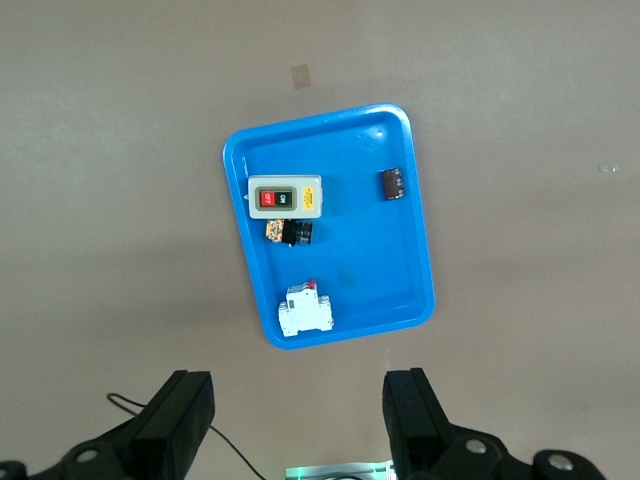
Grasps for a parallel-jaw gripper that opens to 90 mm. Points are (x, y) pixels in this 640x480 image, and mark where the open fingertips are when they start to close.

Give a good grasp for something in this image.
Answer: [[286, 168], [286, 222]]

